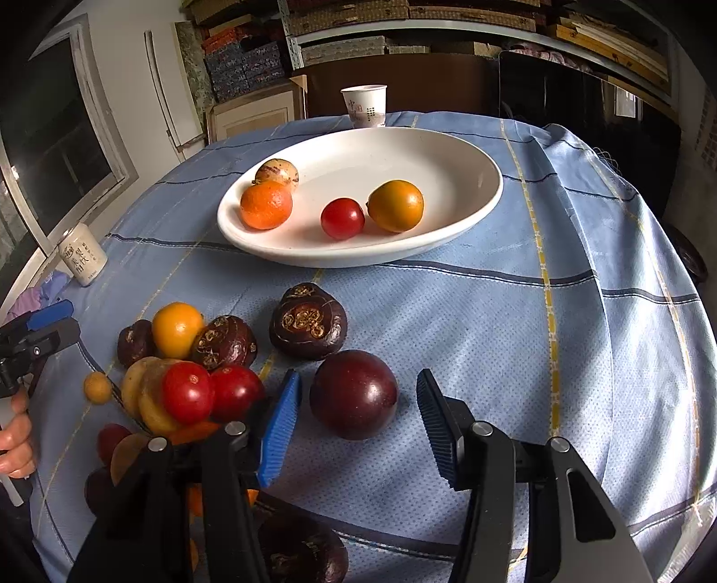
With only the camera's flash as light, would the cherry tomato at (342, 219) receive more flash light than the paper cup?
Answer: yes
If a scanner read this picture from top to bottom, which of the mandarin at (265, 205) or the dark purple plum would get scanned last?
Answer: the dark purple plum
